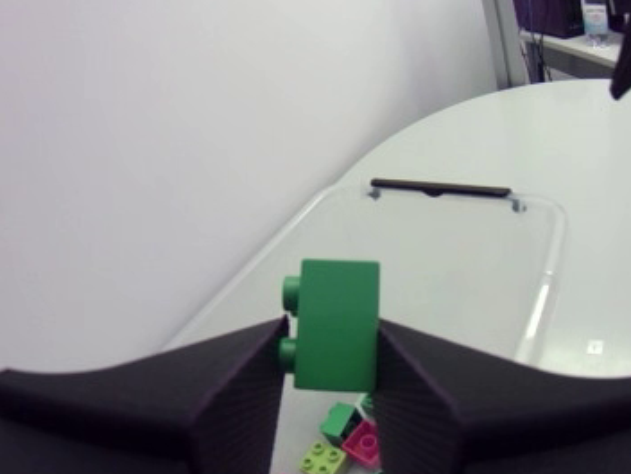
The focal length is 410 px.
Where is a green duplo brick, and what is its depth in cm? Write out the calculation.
Position in the image: (339, 322)
Opposite edges: (325, 390), (333, 259)
Size in pixels = √((333 - 325)² + (390 - 259)²) = 131 px
Real size ≈ 3.1 cm
Distance = focal length · real size / size in pixels = 410 · 3.1 / 131 = 9.7 cm
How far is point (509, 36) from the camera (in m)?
0.80
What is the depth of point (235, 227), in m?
0.58
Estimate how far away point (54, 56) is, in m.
0.35
